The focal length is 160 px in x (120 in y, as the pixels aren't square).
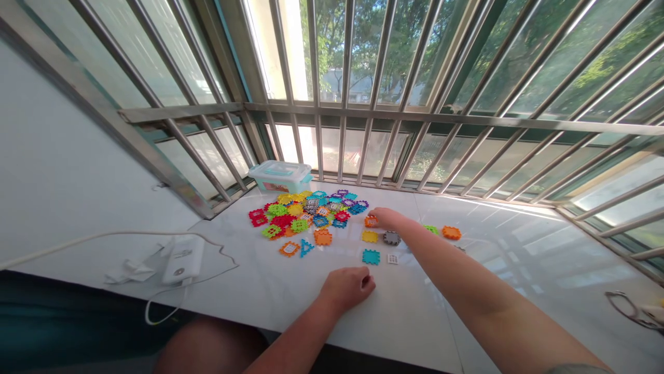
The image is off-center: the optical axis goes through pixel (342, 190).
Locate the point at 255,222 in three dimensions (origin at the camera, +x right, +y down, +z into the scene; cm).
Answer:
(-31.9, 15.8, 59.0)

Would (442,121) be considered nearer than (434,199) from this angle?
Yes

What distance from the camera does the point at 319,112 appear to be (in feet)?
1.913

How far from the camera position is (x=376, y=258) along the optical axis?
481 mm

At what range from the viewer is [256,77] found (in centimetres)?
54.1

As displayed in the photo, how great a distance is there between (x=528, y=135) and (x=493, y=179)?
416 millimetres

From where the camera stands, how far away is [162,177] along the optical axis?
449mm

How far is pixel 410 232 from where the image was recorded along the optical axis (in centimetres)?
38.6

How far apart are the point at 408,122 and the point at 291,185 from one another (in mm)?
581

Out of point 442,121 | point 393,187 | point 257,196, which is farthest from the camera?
point 393,187

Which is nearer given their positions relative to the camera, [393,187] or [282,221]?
[282,221]

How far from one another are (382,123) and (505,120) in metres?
0.380

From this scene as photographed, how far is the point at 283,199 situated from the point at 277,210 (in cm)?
7.7

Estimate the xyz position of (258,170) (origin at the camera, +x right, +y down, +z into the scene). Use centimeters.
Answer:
(-37.3, -11.4, 71.7)

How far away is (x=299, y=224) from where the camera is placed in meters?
0.575

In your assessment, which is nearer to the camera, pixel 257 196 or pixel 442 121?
pixel 442 121

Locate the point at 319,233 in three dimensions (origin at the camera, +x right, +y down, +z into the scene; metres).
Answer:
(-0.078, 0.198, 0.548)

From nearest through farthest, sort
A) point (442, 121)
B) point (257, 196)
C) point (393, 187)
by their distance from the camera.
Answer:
point (442, 121) → point (257, 196) → point (393, 187)

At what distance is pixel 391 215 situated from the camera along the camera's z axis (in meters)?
0.456

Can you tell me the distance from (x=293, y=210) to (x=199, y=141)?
52.09 inches

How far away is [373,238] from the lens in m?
0.541

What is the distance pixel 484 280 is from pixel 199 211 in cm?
80.4

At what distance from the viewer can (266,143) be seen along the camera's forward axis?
0.821 metres
